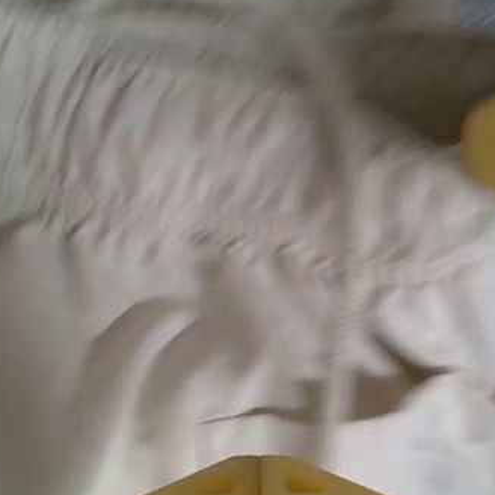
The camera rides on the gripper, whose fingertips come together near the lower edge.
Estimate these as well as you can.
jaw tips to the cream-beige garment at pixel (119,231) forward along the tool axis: 3.1 in
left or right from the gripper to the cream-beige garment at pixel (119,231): left
